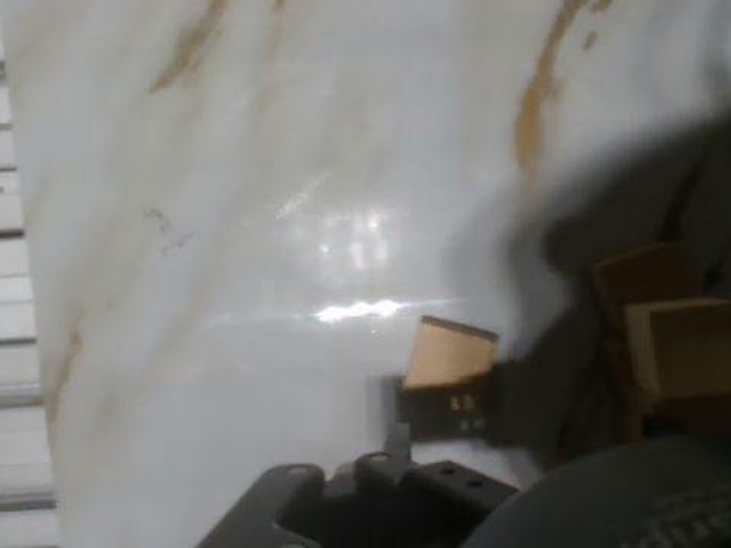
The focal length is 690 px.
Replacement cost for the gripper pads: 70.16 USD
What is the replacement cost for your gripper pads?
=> The replacement cost for the gripper pads is 70.16 USD.
How far into the scene is point (175, 110), counting from the camera, in millimetres?
=> 298 mm
Distance from point (175, 110) to the single block at (451, 361), in millimetres?
=> 157 mm
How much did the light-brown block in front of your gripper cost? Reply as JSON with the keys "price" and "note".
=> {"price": null, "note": "The price can't be told from the photo."}
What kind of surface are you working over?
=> It is a glossy white surface with brown, marble-like veins.
Range to point (163, 76), in millimetres?
=> 299 mm
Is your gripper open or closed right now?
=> The dark gripper at the bottom edge looks closed or nearly closed, though its fingertips are hard to make out clearly.
